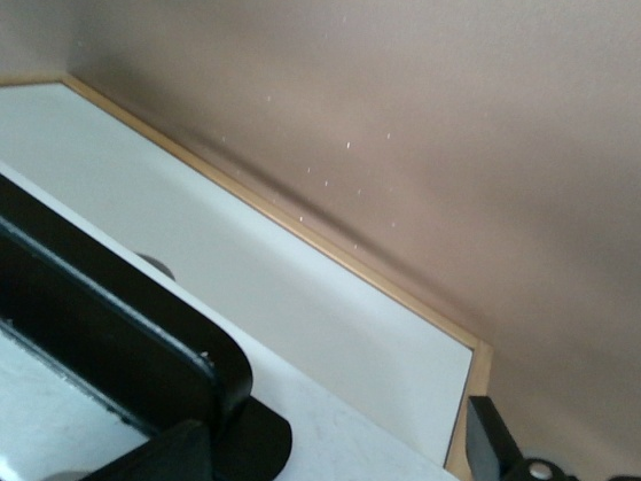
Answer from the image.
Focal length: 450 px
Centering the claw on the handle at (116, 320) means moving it 67 mm left and 39 mm up.
